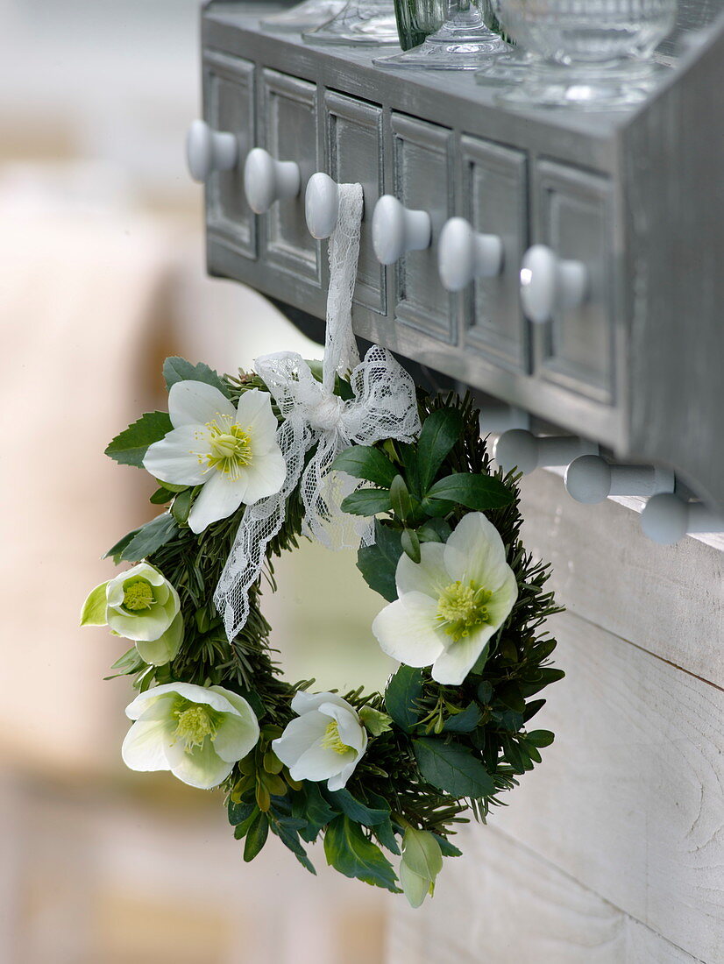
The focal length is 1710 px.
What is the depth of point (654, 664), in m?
0.93
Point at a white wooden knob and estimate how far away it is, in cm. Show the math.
Location: (613, 480)
Edges: (565, 478), (673, 481)
Size in pixels = √((673 − 565)² + (481 − 478)²) = 108 px
True size ≈ 5.0 cm
Distance from the camera = focal length × true size ÷ size in pixels = 1710 × 5.0 ÷ 108 = 79.2 cm
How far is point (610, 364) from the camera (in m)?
0.64
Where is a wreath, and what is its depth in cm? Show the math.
Location: (421, 626)
Edges: (181, 359), (440, 868)
Size in pixels = √((440 − 181)² + (868 − 359)²) = 571 px
True size ≈ 26.9 cm
Distance from the camera = focal length × true size ÷ size in pixels = 1710 × 26.9 ÷ 571 = 80.6 cm
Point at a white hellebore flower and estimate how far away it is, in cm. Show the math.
Location: (450, 600)
Edges: (411, 664), (493, 528)
Size in pixels = √((493 − 411)² + (664 − 528)²) = 159 px
True size ≈ 7.1 cm
Distance from the camera = focal length × true size ÷ size in pixels = 1710 × 7.1 ÷ 159 = 76.4 cm
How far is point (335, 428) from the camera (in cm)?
80.9
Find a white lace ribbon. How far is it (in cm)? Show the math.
Location: (322, 427)
Edges: (230, 639), (360, 188)
Size in pixels = √((360 − 230)² + (639 − 188)²) = 469 px
True size ≈ 22.1 cm
Distance from the camera = focal length × true size ÷ size in pixels = 1710 × 22.1 ÷ 469 = 80.6 cm
